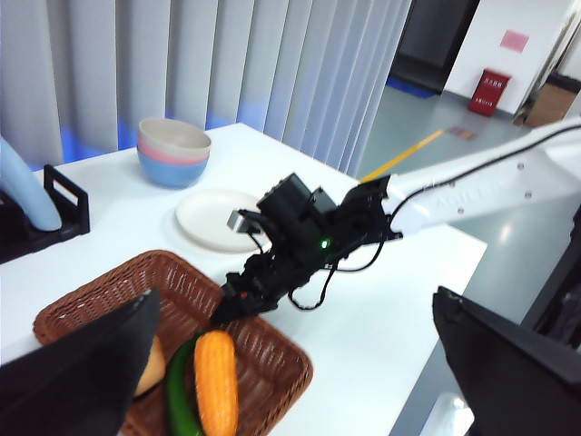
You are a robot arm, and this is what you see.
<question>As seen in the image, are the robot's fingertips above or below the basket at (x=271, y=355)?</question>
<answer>above</answer>
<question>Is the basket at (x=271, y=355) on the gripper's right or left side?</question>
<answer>left</answer>
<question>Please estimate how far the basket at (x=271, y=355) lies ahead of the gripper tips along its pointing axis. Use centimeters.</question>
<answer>32.2</answer>
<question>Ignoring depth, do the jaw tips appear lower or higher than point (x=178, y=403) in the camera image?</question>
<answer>higher</answer>
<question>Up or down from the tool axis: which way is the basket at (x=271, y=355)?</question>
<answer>down</answer>
